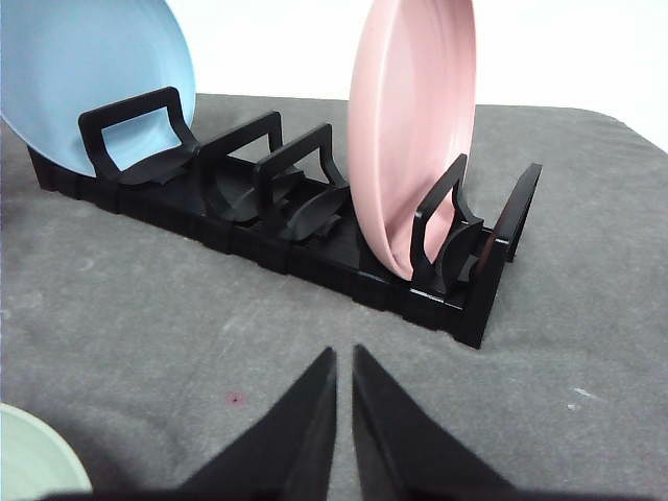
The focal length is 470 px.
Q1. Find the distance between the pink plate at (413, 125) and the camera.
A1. Approx. 34.6 cm

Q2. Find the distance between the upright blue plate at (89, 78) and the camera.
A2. Approx. 42.0 cm

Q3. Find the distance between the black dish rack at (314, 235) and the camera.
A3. Approx. 36.7 cm

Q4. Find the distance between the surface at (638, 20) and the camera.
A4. Approx. 64.1 cm

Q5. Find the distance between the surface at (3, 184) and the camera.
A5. Approx. 43.1 cm

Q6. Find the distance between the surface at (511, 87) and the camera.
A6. Approx. 70.3 cm

